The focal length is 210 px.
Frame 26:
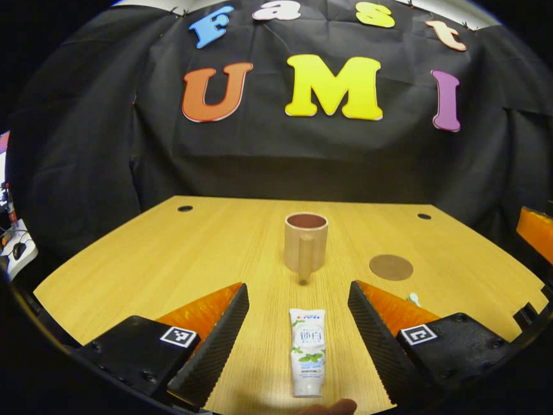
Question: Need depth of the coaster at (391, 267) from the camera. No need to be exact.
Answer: about 329 mm

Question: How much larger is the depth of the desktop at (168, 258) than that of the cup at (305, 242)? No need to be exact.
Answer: about 73 mm

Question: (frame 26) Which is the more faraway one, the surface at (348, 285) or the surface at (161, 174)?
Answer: the surface at (161, 174)

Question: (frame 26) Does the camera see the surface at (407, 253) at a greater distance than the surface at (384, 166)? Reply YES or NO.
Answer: NO

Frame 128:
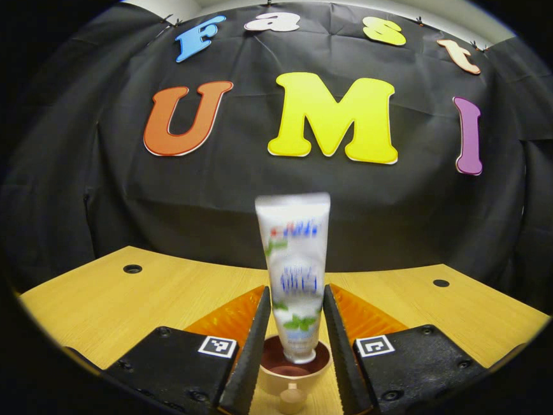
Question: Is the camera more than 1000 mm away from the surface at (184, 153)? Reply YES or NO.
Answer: NO

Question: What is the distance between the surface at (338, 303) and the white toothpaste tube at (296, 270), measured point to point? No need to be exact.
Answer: about 40 mm

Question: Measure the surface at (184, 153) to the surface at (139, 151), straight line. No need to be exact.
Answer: about 182 mm

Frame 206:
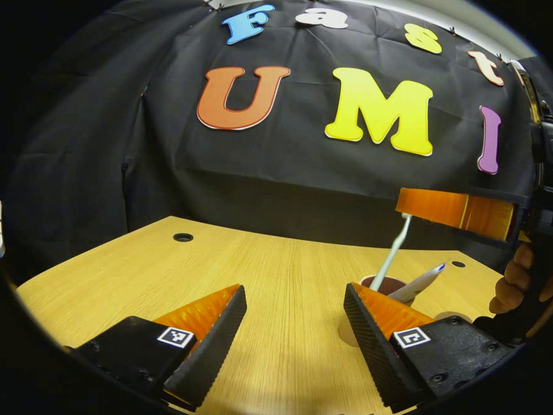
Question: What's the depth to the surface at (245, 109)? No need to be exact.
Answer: about 552 mm

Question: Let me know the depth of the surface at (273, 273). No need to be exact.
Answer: about 374 mm

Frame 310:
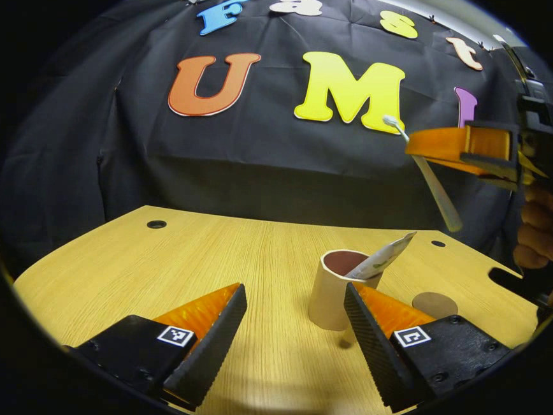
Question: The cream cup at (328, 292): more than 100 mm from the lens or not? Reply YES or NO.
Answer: YES

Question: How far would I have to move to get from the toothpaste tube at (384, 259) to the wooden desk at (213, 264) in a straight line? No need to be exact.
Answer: about 273 mm

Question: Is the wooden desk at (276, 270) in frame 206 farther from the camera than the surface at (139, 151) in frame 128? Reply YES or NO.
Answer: NO

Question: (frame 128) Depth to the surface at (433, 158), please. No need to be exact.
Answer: about 439 mm

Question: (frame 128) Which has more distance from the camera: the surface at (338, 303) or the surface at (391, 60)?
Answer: the surface at (391, 60)

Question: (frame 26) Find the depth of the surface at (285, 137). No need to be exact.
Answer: about 655 mm

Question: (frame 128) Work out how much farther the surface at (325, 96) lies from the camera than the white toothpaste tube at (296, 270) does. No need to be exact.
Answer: about 361 mm

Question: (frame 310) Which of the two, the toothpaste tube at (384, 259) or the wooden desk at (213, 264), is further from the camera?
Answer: the wooden desk

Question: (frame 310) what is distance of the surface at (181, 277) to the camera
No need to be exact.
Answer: about 274 mm

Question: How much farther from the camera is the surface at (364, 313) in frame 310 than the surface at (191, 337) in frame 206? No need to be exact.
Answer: 24 mm

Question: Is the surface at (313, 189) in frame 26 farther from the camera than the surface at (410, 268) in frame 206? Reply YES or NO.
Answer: YES

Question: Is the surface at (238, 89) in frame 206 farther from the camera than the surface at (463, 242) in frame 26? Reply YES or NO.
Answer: YES

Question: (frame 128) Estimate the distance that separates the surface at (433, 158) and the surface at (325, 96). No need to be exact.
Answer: about 368 mm

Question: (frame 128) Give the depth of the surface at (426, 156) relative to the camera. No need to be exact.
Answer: about 443 mm

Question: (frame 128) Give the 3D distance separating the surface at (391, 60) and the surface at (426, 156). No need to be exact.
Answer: about 411 mm

